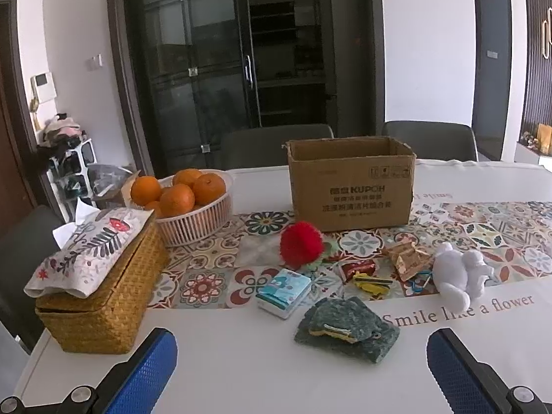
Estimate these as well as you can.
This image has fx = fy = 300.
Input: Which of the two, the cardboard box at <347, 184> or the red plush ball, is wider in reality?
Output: The cardboard box.
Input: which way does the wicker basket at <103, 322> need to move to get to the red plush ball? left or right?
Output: Right.
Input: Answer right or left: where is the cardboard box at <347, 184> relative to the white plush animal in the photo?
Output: Left.
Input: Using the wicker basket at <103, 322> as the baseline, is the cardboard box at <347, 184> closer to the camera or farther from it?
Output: Farther.
